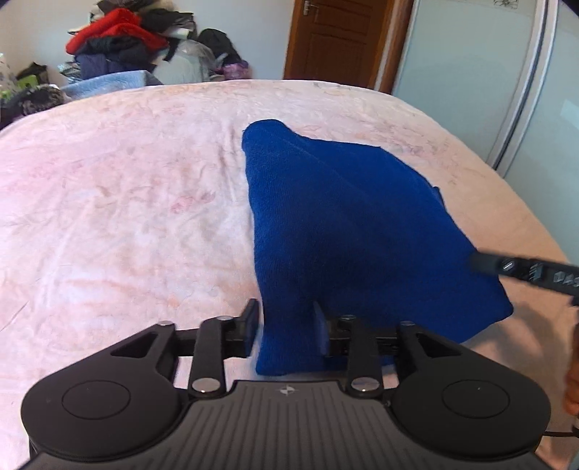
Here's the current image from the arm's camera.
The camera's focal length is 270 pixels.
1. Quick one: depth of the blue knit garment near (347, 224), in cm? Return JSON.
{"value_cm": 20.4}
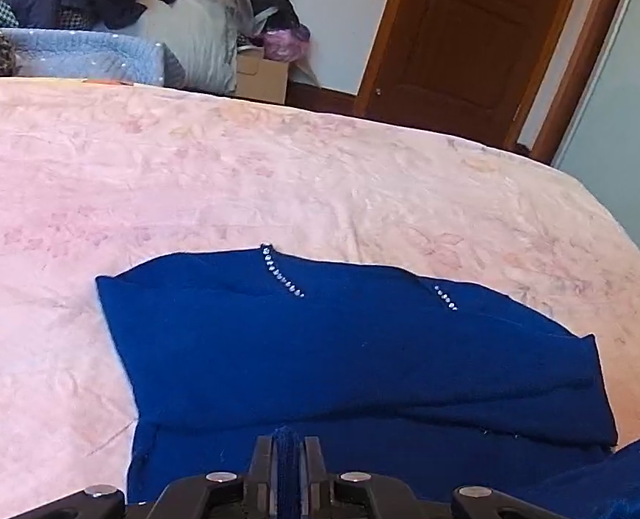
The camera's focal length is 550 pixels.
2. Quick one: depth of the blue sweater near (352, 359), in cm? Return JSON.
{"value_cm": 43.6}
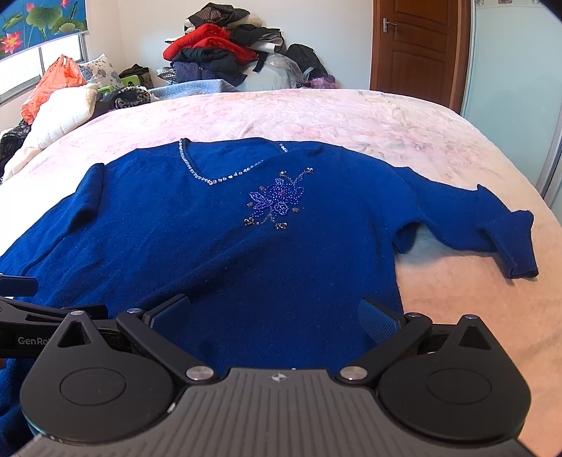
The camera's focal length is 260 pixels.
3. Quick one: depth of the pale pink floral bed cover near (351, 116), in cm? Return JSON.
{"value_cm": 49.3}
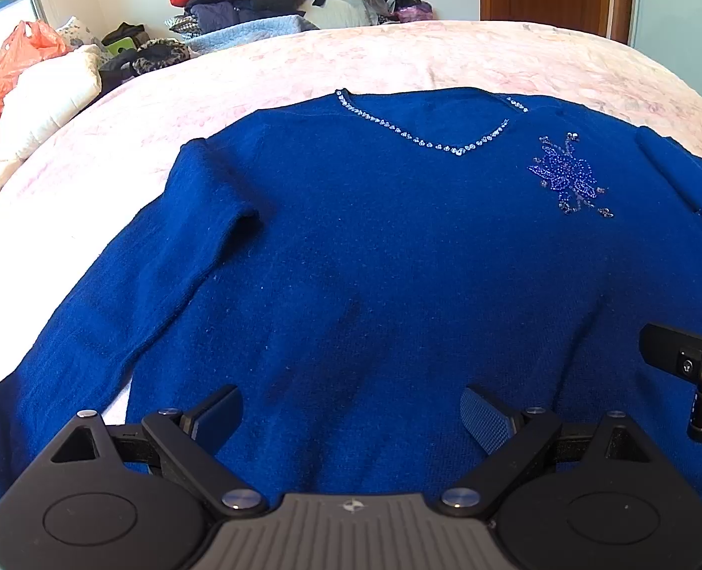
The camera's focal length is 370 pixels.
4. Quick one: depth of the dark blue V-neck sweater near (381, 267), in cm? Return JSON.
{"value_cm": 20.1}
